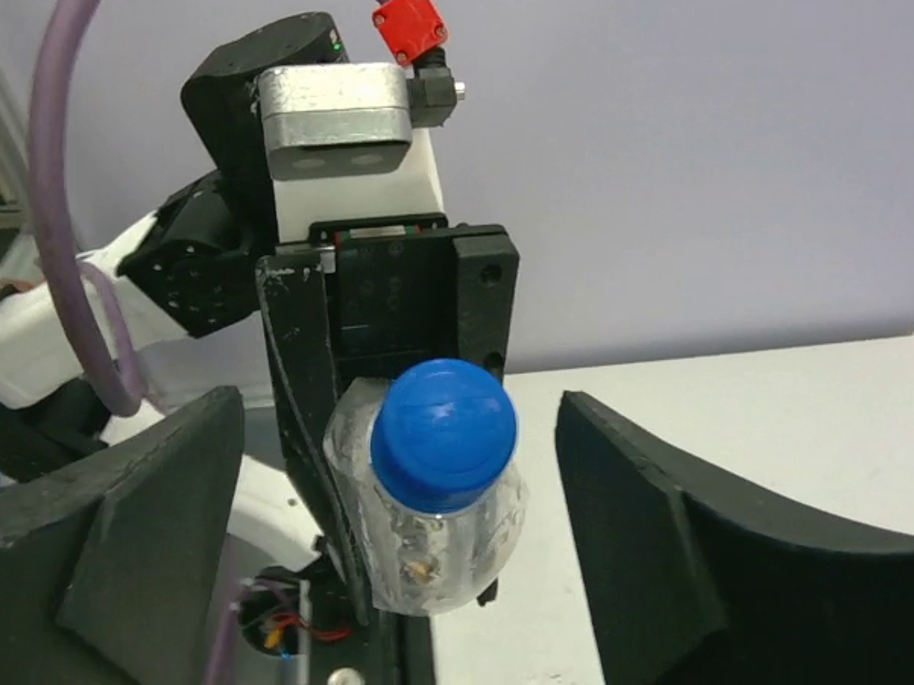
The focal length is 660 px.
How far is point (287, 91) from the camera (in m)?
0.185
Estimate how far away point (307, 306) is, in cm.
21.4
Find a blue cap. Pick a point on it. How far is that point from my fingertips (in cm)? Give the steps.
Where the fingertips would meet: at (397, 400), depth ≈ 14.9 cm
Blue cap: at (445, 430), depth ≈ 13.3 cm
Forward = object depth - fingertip depth = 13.3 - 14.9 = -1.6 cm
Right of the fingertips ≈ 1.0 cm
Down from the fingertips ≈ 0.4 cm
Distance = sqrt(forward^2 + right^2 + down^2) = sqrt((-1.6)^2 + 1.0^2 + 0.4^2) = 1.9 cm
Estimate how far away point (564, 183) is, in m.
0.667
